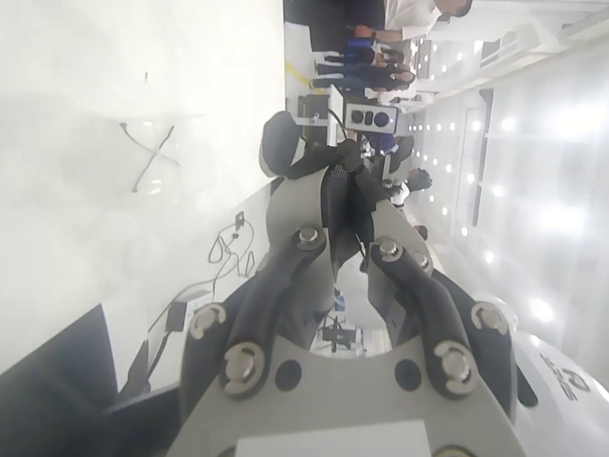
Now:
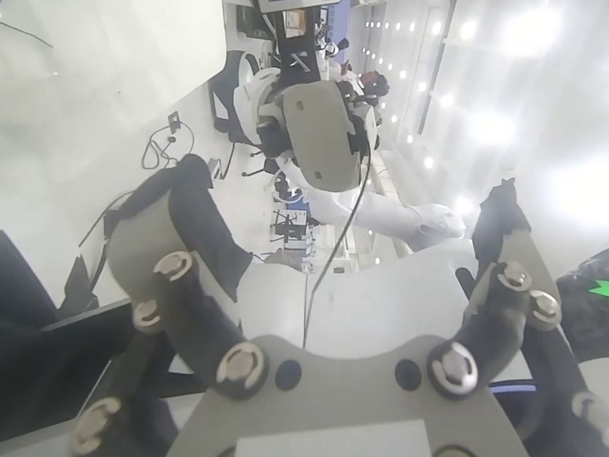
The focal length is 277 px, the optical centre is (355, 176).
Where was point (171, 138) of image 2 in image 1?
[235, 235]
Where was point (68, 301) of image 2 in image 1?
[128, 386]
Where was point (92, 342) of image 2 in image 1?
[140, 430]
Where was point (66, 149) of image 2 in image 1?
[170, 230]
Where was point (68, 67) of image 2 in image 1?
[183, 176]
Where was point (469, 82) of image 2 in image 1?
[520, 170]
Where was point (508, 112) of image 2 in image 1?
[571, 198]
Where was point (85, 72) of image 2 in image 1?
[191, 179]
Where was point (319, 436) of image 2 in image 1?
on the gripper
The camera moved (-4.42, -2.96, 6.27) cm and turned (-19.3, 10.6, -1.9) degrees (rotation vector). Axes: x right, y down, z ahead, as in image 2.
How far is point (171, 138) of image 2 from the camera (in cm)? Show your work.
Same point in image 1: (235, 235)
Lens distortion: small
With the camera's turn undone = (235, 235) rotated by (19.3, -10.6, 1.9) degrees = (169, 136)
Parallax in x = 169 - 171 = -2 px, too small to triangulate
Depth: about 169.8 cm
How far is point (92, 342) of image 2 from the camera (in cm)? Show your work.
Same point in image 1: (140, 430)
Lens distortion: small
With the camera's turn undone = (140, 430) rotated by (19.3, -10.6, 1.9) degrees = (100, 312)
Parallax in y = 312 - 342 = -30 px
Pixels from centre = 312 - 176 = 136 px
Depth = (focal length * move down - pixels from centre * move ahead) / parallax = (277 * (-2.96) - 136 * 6.27) / (-30) = (-819.92 - 852.72) / (-30) = -1672.64 / (-30) = 55.8 cm
